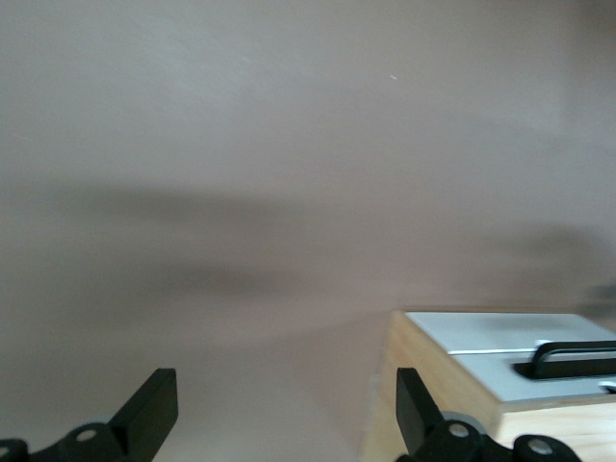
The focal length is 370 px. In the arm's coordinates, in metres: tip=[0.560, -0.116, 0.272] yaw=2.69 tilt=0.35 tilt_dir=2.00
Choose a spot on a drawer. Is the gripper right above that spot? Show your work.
Drawer: pixel (500, 332)
Going straight down, the gripper lands at: (234, 220)
Offset right in the image ≈ 0.328 m
Offset up in the image ≈ -0.170 m
Image right, in the arm's axes = (cos(yaw), sin(yaw)) = (cos(2.69), sin(2.69)) = (-0.900, 0.436)
Image up, in the arm's axes = (-sin(yaw), cos(yaw)) = (-0.436, -0.900)
Move = offset right · image right + offset up · image up = 0.328 · (-0.900, 0.436) + (-0.170) · (-0.436, -0.900) = (-0.221, 0.296) m
Target = tip + move = (0.560, -0.116) + (-0.221, 0.296) = (0.339, 0.180) m
Distance to move = √((-0.221)² + 0.296²) = 0.369 m
Lined up (within 0.02 m)? 0.369 ≥ 0.02, so no
